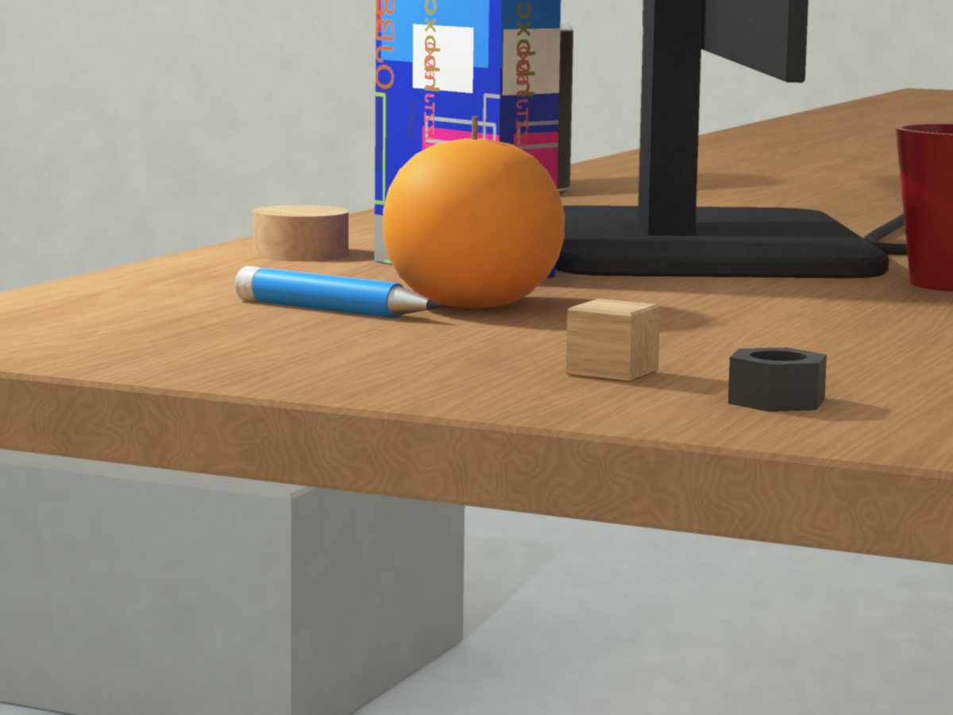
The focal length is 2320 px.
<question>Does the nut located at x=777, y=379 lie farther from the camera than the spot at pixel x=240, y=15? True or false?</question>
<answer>false</answer>
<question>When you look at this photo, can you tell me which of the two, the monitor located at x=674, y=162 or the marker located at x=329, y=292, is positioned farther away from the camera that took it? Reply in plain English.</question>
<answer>The monitor.</answer>
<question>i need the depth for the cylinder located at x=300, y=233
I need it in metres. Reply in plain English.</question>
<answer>Close to 1.17 meters.</answer>
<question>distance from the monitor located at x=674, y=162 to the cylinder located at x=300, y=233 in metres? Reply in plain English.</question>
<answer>It's about 0.20 meters.</answer>
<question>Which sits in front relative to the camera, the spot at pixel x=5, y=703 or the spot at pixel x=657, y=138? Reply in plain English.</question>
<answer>Closer: the spot at pixel x=657, y=138</answer>
